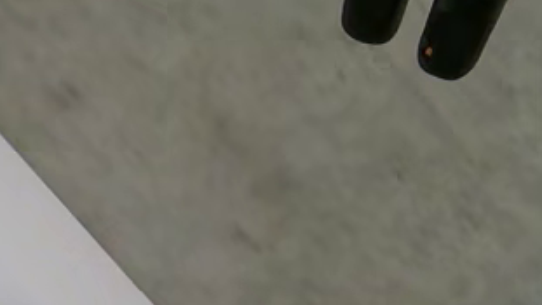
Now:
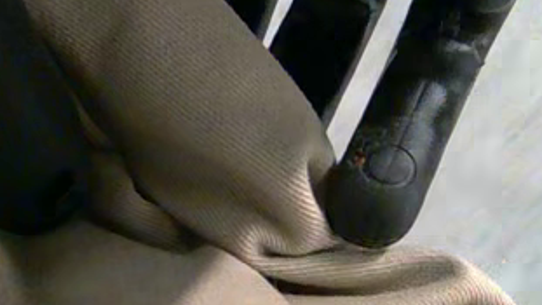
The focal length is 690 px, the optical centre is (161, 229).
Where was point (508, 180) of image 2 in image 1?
out of view
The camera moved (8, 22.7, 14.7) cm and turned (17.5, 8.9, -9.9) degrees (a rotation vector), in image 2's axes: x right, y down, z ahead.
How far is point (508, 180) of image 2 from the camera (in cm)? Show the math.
Same point in image 1: out of view, so can't triangulate
Depth by eye ≈ 44.8 cm
